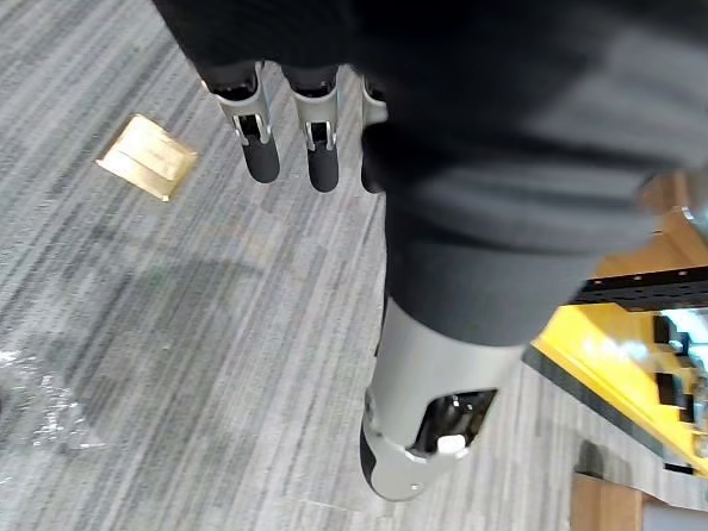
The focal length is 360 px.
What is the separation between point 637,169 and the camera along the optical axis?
0.052m

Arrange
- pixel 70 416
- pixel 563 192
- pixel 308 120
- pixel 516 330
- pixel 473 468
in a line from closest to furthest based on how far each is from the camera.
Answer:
pixel 563 192, pixel 516 330, pixel 308 120, pixel 70 416, pixel 473 468

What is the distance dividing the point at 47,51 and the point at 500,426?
1.215m

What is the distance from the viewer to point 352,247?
0.829 m

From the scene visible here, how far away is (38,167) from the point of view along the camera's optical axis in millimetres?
593

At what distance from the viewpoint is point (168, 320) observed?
24.95 inches

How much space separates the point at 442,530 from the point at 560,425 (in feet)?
1.689

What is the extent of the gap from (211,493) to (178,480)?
5.9cm

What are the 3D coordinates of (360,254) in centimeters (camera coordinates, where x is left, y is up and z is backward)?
(-1.6, 2.6, -83.5)

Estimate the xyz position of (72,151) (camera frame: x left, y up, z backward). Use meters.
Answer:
(0.465, 0.188, -0.621)

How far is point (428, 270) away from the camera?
68mm

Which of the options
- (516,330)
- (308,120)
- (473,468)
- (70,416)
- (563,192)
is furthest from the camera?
(473,468)

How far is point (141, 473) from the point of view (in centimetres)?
57.3

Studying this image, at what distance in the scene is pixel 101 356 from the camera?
0.583 meters

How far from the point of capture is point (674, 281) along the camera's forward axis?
0.685m

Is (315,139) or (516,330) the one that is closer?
(516,330)

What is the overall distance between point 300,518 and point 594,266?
2.544 ft

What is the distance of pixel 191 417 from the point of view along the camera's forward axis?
0.618m

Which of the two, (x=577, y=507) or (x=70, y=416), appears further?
(x=577, y=507)

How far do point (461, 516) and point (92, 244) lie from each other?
91.6 centimetres

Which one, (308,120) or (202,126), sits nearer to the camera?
(308,120)

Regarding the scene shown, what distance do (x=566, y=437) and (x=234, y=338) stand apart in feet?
3.296

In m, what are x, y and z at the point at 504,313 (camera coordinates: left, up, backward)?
(-0.029, -0.009, -0.067)
